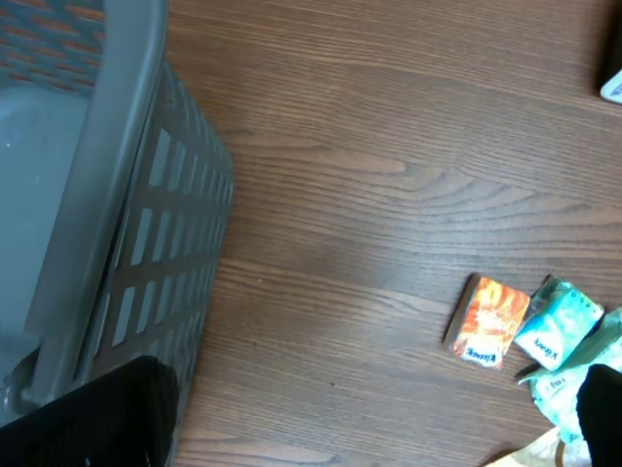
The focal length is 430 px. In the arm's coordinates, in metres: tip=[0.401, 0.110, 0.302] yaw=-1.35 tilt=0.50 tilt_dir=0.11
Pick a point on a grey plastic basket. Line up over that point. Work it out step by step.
Grey plastic basket: at (93, 164)
Going straight down, the gripper lands at: (351, 282)
Offset right in the image ≈ -0.075 m
Offset up in the image ≈ 0.053 m
Image right, in the arm's axes = (cos(yaw), sin(yaw)) = (cos(-1.35), sin(-1.35)) = (0.219, -0.976)
Image up, in the arm's axes = (-sin(yaw), cos(yaw)) = (0.976, 0.219)
Move = offset right × image right + offset up × image up = -0.075 × (0.219, -0.976) + 0.053 × (0.976, 0.219) = (0.035, 0.085) m
New position = tip + move = (0.401, 0.110) + (0.035, 0.085) = (0.436, 0.195) m
Distance to move = √(0.035² + 0.085²) = 0.092 m
Lined up before the move (within 0.02 m)? 0.092 ≥ 0.02, so no
